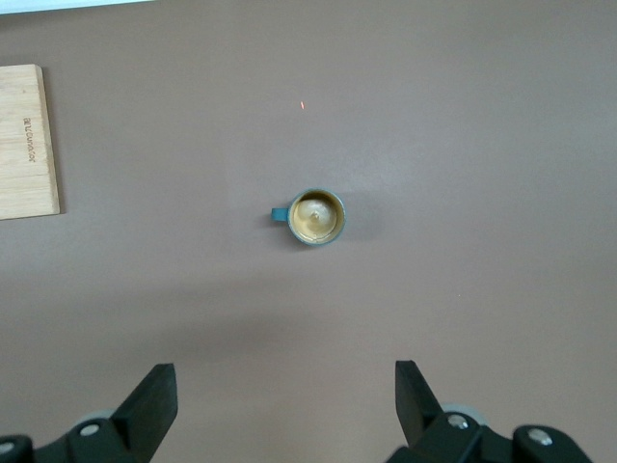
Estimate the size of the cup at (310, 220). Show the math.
True size ~ 9.0 cm
Edges: (292, 231), (341, 202)
Size in pixels = sqrt((341 - 292)**2 + (231 - 202)**2) = 57 px
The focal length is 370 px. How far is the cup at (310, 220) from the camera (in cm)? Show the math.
Distance from the camera = focal length * true size / size in pixels = 370 * 9.0 / 57 = 58.4 cm
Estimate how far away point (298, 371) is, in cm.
63.7
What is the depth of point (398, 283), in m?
0.63
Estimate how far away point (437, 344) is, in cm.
64.1
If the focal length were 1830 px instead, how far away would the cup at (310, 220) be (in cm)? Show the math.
Distance from the camera = focal length * true size / size in pixels = 1830 * 9.0 / 57 = 288.9 cm
